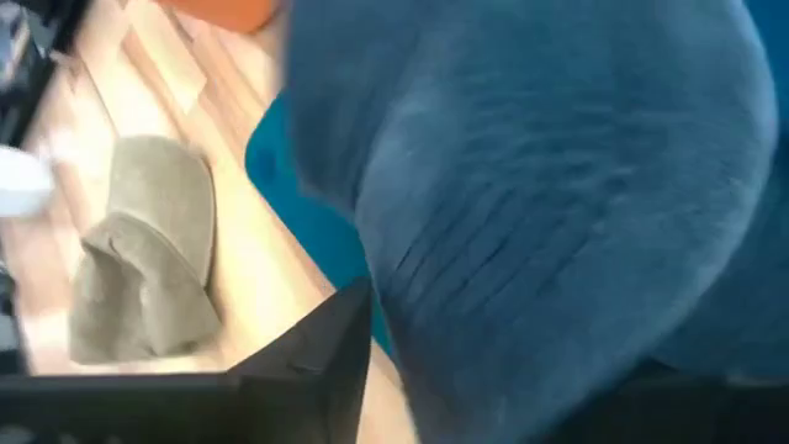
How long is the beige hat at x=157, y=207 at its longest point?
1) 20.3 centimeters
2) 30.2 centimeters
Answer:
1
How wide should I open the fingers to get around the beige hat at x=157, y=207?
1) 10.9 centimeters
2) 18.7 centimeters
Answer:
1
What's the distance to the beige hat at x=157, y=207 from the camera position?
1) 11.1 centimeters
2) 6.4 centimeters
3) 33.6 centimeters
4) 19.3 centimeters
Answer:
3
